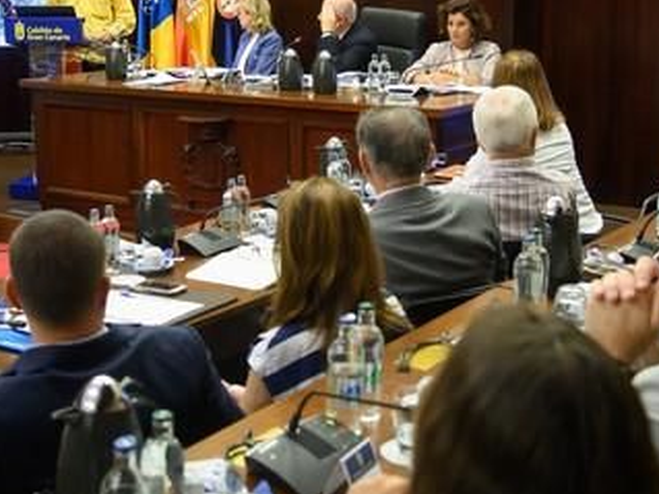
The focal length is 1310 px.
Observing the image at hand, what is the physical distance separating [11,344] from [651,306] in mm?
1735

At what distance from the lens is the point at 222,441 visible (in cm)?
250

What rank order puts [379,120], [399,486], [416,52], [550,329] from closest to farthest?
[550,329]
[399,486]
[379,120]
[416,52]

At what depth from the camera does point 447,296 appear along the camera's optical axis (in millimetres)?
3677

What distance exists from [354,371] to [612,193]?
6428mm

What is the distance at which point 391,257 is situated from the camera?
3.65m

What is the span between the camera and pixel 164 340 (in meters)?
2.55

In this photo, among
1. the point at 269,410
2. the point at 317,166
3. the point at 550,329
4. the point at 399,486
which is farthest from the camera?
the point at 317,166

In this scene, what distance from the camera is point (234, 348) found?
3.98m

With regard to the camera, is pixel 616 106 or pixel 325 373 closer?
pixel 325 373

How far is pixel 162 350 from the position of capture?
254 centimetres

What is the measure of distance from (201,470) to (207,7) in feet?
25.1

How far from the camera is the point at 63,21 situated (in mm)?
8591

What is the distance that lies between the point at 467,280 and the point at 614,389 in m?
2.51

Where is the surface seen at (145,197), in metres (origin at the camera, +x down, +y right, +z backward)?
(-0.16, -0.60, -4.25)

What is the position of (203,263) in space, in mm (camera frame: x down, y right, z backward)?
(54, -408, -4227)

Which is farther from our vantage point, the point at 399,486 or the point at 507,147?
the point at 507,147

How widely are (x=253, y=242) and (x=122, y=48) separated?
393 cm

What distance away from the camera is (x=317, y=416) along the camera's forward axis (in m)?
2.55

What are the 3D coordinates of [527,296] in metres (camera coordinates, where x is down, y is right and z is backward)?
(0.13, 0.53, -3.55)

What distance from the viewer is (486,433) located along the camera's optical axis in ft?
3.98

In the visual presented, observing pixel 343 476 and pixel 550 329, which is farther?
pixel 343 476

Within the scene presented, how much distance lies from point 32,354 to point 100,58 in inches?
264
